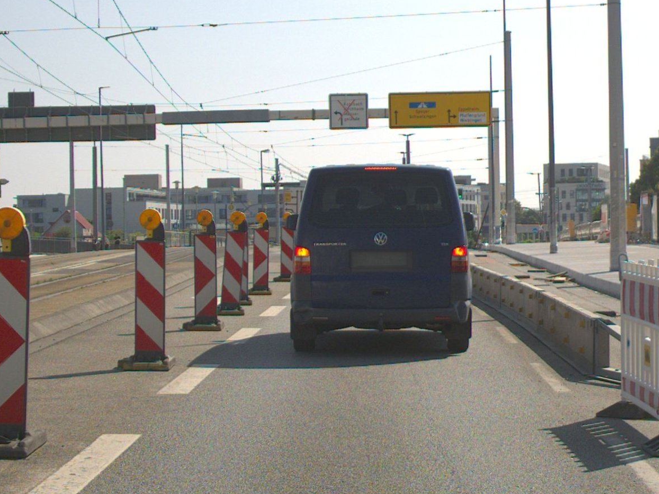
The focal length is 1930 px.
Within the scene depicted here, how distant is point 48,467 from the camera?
449 inches

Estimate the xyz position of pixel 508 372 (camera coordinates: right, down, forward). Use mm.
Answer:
(1665, 1160, 17942)

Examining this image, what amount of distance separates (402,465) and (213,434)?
200 centimetres

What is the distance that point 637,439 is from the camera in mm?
12655

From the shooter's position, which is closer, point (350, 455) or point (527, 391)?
point (350, 455)

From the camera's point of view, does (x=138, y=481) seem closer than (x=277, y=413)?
Yes

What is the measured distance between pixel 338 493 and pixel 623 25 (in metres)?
33.3

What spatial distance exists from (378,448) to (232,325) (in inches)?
473

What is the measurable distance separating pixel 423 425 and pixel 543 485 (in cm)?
293

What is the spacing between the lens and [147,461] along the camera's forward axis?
37.9 ft

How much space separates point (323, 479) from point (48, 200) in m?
2.66

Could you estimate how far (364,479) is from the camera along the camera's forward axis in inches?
423

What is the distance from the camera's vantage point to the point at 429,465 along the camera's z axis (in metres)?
11.4

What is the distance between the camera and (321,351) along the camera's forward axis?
19.6m

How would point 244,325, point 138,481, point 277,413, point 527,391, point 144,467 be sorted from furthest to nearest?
point 244,325 > point 527,391 > point 277,413 > point 144,467 > point 138,481

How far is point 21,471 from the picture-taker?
36.6ft

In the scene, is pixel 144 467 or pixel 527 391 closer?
pixel 144 467

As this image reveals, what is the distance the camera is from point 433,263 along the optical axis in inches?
750

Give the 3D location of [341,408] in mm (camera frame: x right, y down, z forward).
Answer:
(95, 1217, 14619)

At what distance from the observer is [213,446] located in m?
12.2

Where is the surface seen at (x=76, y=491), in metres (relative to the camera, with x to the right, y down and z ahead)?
(-1.35, 1.30, 10.38)

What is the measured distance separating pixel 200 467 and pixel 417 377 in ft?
20.6

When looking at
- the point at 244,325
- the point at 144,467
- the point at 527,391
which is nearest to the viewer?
the point at 144,467
